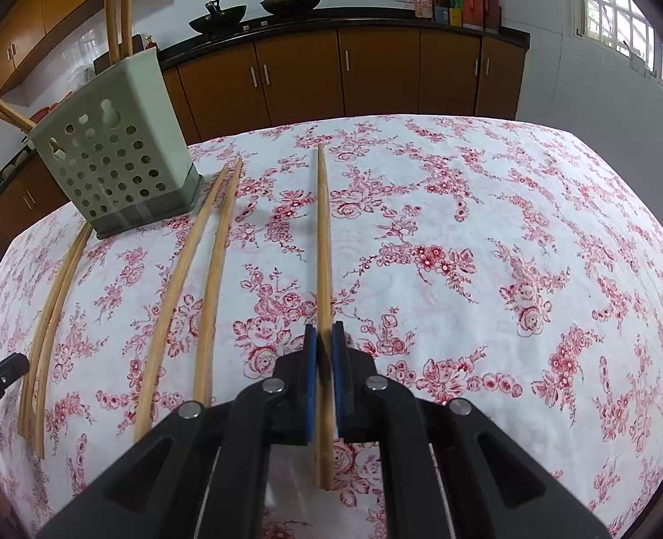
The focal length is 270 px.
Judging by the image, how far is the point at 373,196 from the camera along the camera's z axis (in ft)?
0.646

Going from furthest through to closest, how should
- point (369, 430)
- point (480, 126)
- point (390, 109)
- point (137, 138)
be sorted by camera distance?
point (390, 109)
point (480, 126)
point (137, 138)
point (369, 430)

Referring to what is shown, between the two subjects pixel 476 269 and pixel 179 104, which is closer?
pixel 476 269

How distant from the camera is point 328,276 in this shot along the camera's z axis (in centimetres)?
15.3

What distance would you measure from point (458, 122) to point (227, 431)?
38.6 cm

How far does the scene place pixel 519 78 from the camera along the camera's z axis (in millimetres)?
1033

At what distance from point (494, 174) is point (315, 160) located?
173 mm

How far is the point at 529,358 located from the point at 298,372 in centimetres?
12.0

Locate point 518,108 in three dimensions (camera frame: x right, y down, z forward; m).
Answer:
(1.223, -1.028, 1.198)

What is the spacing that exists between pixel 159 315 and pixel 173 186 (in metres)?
0.109

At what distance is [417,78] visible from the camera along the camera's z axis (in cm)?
108.2

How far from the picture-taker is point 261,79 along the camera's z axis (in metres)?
0.997

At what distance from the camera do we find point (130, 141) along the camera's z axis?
0.467 ft

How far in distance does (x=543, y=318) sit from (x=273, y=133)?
0.315 meters

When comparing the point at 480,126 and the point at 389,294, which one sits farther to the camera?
the point at 480,126

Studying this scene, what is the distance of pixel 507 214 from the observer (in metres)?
0.178

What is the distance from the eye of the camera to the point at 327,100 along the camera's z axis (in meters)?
1.145

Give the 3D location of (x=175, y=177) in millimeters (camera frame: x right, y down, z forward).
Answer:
(-125, -75, 183)

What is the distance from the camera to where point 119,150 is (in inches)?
5.66

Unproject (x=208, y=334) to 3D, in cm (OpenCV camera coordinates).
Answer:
(-6.7, 3.6, 13.4)

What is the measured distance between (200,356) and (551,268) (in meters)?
0.227

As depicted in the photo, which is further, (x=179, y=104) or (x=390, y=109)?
(x=390, y=109)

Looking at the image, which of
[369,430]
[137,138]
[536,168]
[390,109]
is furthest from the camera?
[390,109]
